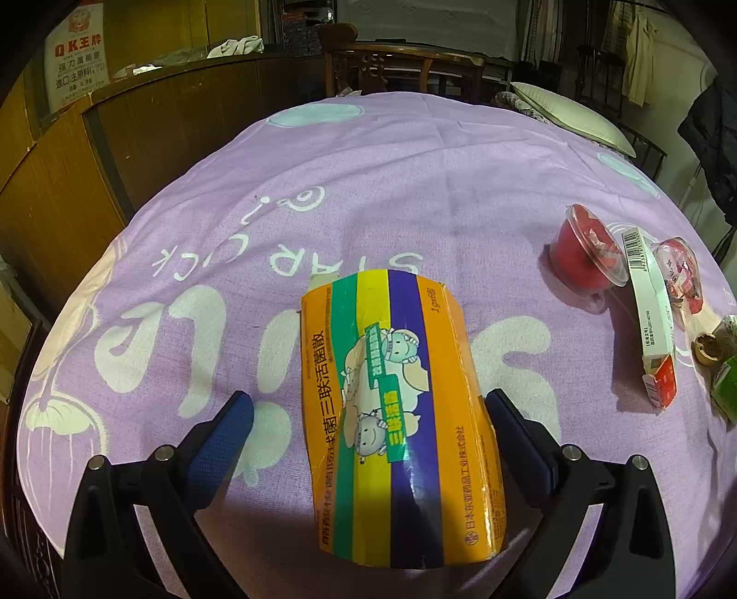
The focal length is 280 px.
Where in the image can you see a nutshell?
(707, 349)

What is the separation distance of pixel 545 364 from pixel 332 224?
0.141 metres

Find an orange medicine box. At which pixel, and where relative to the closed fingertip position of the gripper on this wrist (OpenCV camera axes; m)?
(395, 414), offset (0.008, -0.006, -0.054)

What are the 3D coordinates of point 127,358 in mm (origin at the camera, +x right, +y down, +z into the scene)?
(-127, 24, 106)

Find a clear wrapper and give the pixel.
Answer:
[677, 267]

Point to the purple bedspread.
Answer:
(368, 184)

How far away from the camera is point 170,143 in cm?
27.5

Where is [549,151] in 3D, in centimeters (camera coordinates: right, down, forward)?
(24.6, -22.2, 28.5)

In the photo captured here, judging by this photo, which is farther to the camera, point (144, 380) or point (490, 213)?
point (490, 213)

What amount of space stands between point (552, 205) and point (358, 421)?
0.762 ft

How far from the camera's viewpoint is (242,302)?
5.11 inches

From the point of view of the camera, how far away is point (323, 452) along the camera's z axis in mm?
85

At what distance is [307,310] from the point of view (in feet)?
0.385

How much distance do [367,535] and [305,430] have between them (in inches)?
1.86

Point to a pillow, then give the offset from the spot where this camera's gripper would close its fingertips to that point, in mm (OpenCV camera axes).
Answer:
(571, 110), offset (918, -957, 652)

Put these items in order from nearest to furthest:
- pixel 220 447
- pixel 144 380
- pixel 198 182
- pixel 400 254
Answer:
pixel 220 447 < pixel 144 380 < pixel 400 254 < pixel 198 182

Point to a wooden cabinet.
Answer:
(137, 138)

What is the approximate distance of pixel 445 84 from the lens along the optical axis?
184.3 centimetres

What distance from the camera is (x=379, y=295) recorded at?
0.104 meters

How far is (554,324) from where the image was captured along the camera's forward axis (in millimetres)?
123

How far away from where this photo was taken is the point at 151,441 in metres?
0.088

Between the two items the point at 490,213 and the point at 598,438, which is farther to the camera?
the point at 490,213

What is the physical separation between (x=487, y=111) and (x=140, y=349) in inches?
25.14
